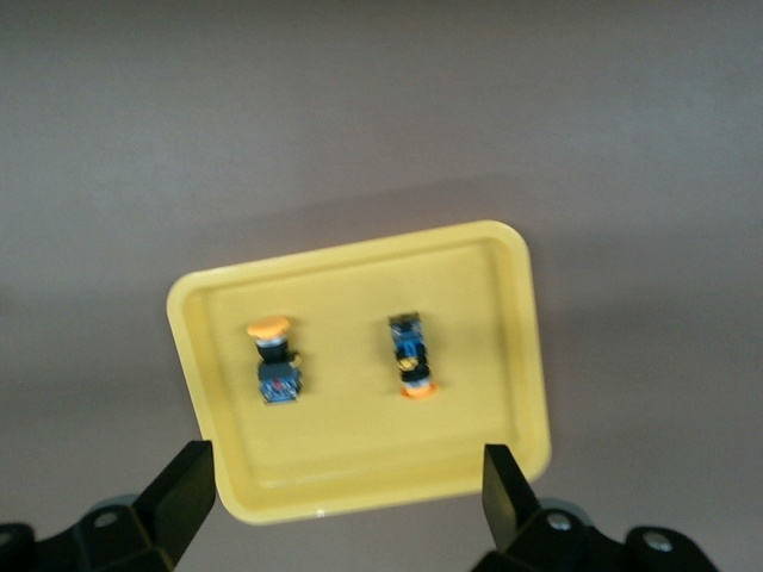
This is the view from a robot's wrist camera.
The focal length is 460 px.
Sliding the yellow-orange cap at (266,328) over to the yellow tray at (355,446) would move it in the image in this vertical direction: down.
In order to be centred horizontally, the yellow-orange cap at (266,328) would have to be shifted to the right.
